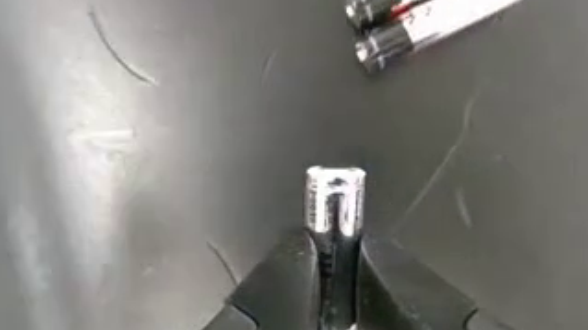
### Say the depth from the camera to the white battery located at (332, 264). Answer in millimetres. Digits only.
99

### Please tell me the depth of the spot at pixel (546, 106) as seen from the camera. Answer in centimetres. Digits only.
16.2

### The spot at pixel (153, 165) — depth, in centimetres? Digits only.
15.8

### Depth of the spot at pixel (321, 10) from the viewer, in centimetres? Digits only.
15.8

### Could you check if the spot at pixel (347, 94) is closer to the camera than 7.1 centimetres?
no

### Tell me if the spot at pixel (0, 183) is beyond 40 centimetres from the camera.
no

